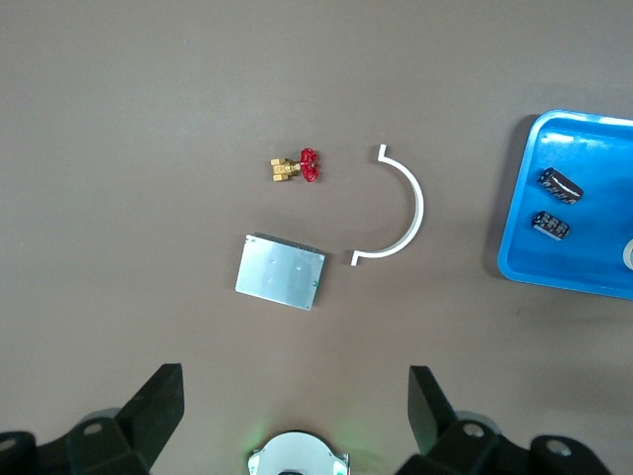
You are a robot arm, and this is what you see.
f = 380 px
Operator: Could you work out the distance between the blue tray @ 587,147 and the grey metal box @ 280,269? In centimetres, please. Round it. Reply in plain English.
Robot: roughly 52 cm
Operator: the grey metal box, width
In centimetres, please. Round it. Reply in plain English.
Robot: Somewhere near 13 cm.
Operator: What's the depth of the blue tray in this frame? In centimetres, please. Round it. Reply in plain English.
Robot: Roughly 59 cm.
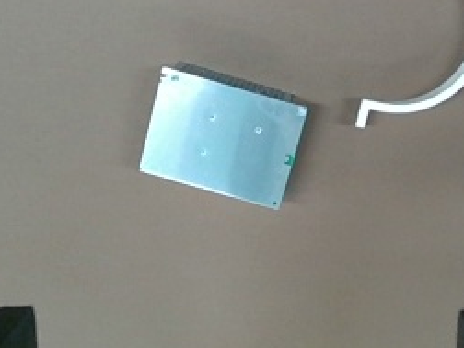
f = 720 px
Operator: What's the depth of the grey metal box in this frame? In centimetres, please. Round it. Reply in plain English.
Robot: Roughly 62 cm.
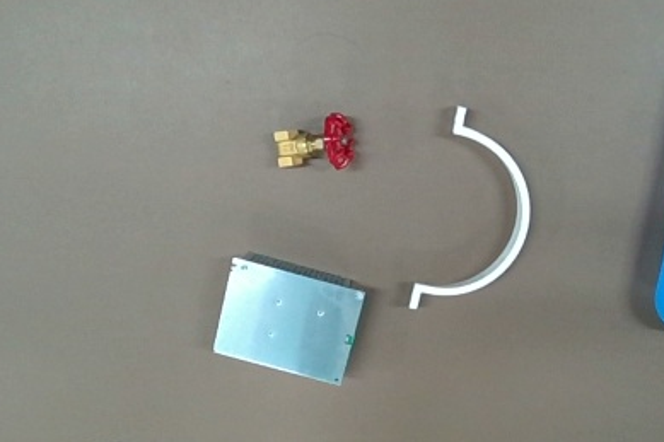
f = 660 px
Operator: What's the depth of the grey metal box in this frame? In centimetres, please. Round it. Reply in plain English.
Robot: Roughly 64 cm.
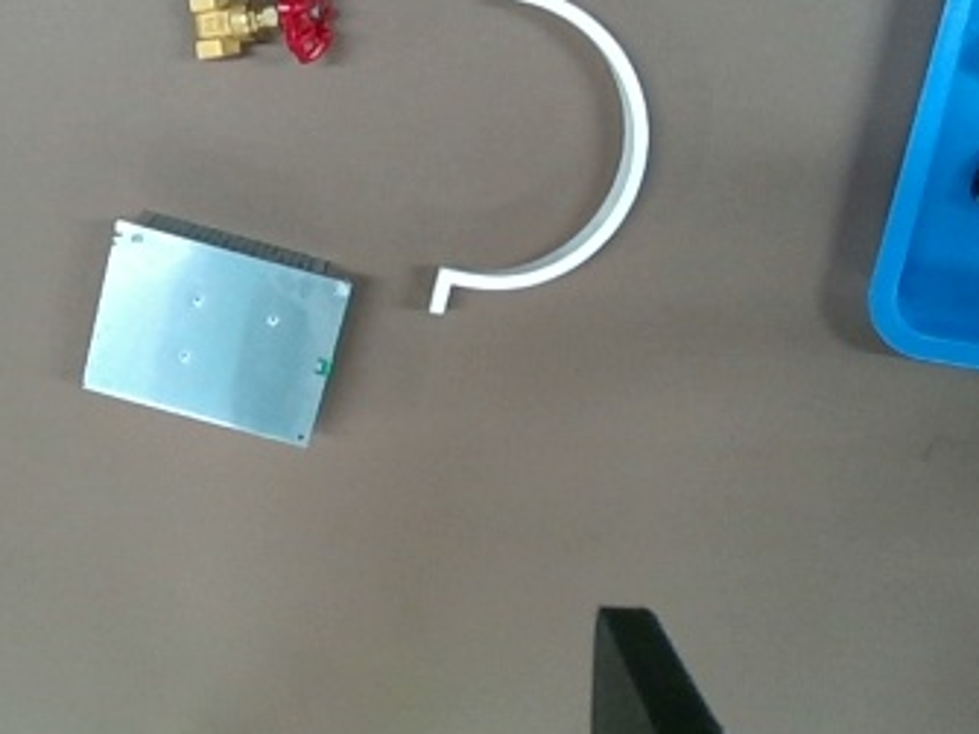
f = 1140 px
Operator: What's the depth of the grey metal box in this frame? In centimetres, please. Round it. Reply in plain English.
Robot: Roughly 61 cm.
